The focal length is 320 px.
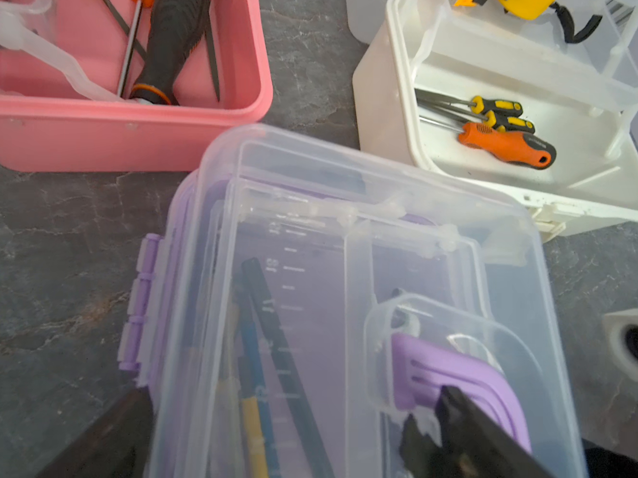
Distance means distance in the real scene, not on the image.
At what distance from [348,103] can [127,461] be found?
11.25 inches

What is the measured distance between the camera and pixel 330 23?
31.5cm

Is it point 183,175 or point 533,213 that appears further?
point 533,213

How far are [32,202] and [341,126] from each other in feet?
0.755

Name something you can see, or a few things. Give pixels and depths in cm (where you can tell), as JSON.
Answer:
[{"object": "white toolbox", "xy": [385, 104], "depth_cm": 24.4}, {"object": "pink toolbox", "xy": [78, 134], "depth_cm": 14.4}, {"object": "purple handle", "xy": [454, 380]}]

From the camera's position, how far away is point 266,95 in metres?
0.172

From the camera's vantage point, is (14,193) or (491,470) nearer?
(491,470)

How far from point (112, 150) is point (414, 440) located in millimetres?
184

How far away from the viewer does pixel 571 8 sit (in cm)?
34.5

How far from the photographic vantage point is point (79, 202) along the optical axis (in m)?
0.180

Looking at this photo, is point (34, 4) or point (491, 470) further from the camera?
point (34, 4)

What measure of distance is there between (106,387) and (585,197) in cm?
44.7

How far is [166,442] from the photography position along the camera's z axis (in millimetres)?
82

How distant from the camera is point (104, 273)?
0.580 ft

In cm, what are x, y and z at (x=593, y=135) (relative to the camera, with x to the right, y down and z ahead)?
(27.9, -10.0, 36.1)

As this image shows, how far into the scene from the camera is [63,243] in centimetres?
17.1

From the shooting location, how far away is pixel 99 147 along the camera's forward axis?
0.159 meters

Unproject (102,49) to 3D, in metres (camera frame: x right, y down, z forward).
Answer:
(-0.151, -0.124, 0.205)
